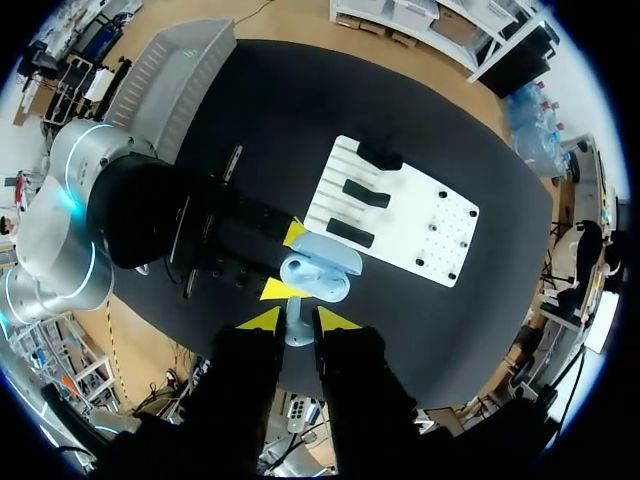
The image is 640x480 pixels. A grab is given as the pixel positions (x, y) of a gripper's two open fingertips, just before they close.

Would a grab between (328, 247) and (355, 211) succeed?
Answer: Yes

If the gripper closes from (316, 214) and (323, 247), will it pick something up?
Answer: No

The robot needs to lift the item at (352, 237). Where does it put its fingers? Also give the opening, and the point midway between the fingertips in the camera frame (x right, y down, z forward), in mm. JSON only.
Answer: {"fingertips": [[342, 244], [352, 218]], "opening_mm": 41, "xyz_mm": [59, -2, 307]}

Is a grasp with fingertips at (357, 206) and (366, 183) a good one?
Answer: Yes

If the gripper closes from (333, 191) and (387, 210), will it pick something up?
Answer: Yes

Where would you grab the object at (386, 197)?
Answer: [[358, 208], [368, 182]]

